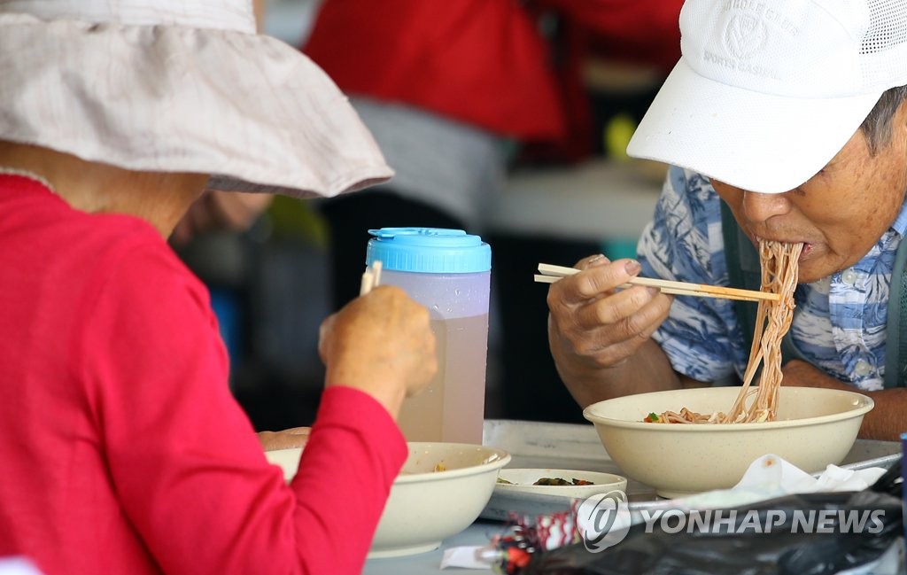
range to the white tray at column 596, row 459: 1.55 m
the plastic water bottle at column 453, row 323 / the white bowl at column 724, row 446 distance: 0.23 m
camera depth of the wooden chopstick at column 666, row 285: 1.51 m
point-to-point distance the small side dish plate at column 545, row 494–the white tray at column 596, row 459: 0.23 m
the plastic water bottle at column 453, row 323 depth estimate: 1.44 m
